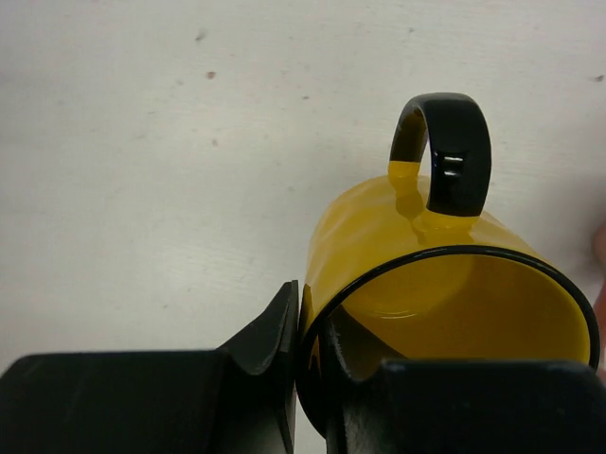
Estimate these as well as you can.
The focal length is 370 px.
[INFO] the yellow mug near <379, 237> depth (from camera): 10.5 cm
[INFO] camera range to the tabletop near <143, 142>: 27.5 cm
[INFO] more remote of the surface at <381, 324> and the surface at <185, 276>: the surface at <185, 276>
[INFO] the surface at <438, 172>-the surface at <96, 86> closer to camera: the surface at <438, 172>
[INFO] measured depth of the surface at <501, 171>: 23.7 cm
